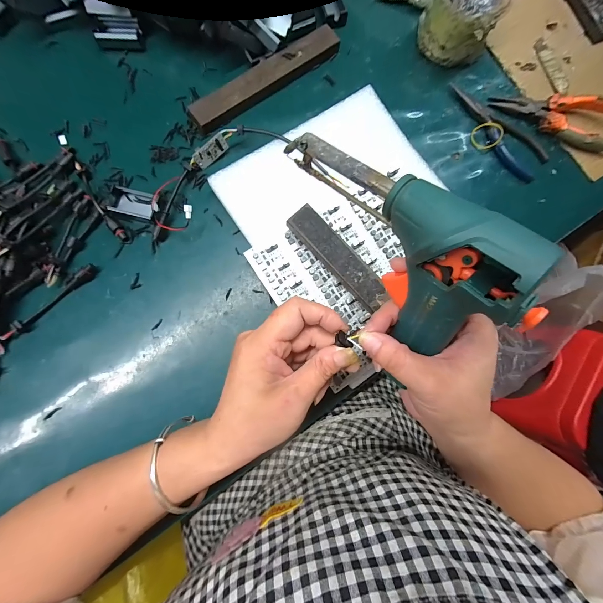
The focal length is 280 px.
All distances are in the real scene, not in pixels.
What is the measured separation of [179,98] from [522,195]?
441 millimetres

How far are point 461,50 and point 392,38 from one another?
0.089m

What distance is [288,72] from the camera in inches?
13.36

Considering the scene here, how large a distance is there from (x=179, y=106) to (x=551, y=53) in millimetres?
491

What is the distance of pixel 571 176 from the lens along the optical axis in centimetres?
35.2

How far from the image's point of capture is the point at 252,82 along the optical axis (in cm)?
33.1

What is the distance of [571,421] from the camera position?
0.593 meters

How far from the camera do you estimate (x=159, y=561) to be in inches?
18.09

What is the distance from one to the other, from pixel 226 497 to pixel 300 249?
286mm

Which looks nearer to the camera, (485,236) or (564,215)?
(485,236)

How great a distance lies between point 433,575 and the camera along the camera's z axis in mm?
148

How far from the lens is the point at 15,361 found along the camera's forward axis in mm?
282

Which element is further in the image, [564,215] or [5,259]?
[564,215]

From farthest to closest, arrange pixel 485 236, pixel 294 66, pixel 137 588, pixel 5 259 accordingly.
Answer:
pixel 137 588 > pixel 294 66 > pixel 5 259 > pixel 485 236

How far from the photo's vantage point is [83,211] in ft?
0.993

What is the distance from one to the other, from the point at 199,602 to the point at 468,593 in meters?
0.156

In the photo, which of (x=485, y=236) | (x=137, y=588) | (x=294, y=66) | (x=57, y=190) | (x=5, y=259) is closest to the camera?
(x=485, y=236)

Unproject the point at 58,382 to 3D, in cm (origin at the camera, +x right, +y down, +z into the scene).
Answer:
(-24.7, 8.2, 28.1)

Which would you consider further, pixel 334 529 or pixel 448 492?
pixel 448 492

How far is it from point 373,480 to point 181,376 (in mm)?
210

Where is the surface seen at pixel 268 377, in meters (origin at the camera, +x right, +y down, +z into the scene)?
(-0.021, 0.050, 0.179)

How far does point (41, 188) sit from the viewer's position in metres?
0.300

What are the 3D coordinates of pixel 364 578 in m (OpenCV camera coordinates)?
(0.034, 0.151, 0.150)
